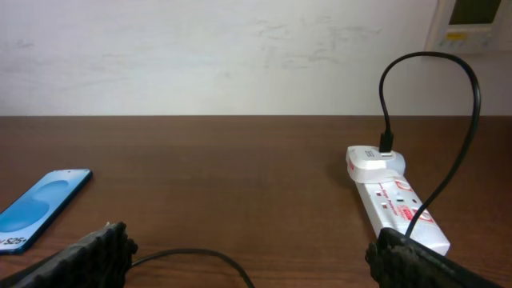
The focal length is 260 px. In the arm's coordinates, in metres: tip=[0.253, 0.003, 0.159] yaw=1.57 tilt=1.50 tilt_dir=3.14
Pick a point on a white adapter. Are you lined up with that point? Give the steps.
White adapter: pixel (376, 163)
Going straight down, the gripper lands: below the image
Offset right in the image ≈ 0.157 m
Offset up in the image ≈ 0.220 m
Image right, in the arm's axes = (cos(yaw), sin(yaw)) = (cos(1.57), sin(1.57)) = (0.001, 1.000)
Image up, in the arm's axes = (-sin(yaw), cos(yaw)) = (-1.000, 0.001)
Move = offset right * image right + offset up * image up = 0.157 * (0.001, 1.000) + 0.220 * (-1.000, 0.001) = (-0.220, 0.157) m
Target = tip + move = (0.253, 0.003) + (-0.220, 0.157) = (0.033, 0.160) m
Distance to move = sqrt((-0.220)^2 + 0.157^2) = 0.270 m
Lined up (within 0.02 m)? 0.270 >= 0.02, so no
